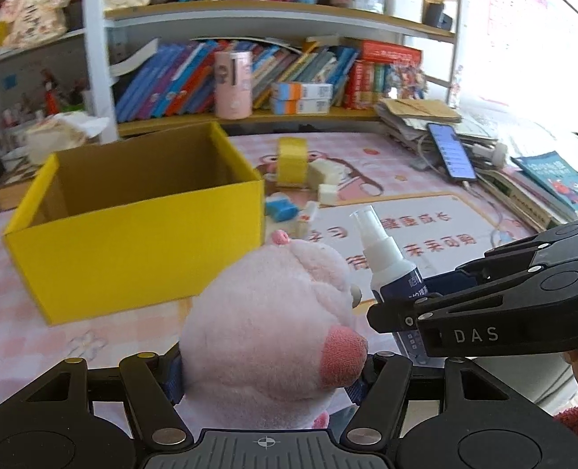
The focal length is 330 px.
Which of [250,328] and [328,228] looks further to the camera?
[328,228]

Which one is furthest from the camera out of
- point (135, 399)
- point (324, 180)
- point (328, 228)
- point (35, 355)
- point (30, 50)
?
point (30, 50)

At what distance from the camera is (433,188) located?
1.944 ft

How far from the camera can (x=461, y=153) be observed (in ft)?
2.122

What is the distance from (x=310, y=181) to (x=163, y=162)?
0.230 meters

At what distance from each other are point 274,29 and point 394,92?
1.293 ft

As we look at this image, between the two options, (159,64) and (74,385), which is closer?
(74,385)

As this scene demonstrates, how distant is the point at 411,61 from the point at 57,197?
3.226ft

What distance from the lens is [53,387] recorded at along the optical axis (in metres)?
0.068

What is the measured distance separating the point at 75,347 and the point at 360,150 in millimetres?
661

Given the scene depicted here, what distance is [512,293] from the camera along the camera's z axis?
4.26 inches

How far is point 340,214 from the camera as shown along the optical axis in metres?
0.482

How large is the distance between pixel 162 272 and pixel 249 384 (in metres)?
0.230

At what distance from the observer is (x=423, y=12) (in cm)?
73.2

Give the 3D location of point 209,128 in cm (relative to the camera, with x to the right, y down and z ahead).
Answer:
(-10.9, -15.0, 44.3)

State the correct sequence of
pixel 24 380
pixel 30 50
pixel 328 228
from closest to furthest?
pixel 24 380 < pixel 328 228 < pixel 30 50

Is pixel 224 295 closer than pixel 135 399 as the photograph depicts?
No

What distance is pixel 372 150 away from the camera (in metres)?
0.733

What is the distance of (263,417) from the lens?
95 millimetres

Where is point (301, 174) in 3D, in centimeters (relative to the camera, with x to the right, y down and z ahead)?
(2.0, -9.2, 50.2)

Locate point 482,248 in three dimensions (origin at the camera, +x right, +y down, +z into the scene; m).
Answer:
(0.291, 0.016, 0.440)

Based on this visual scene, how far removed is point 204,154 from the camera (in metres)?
0.461

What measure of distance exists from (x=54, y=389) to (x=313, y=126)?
34.26 inches
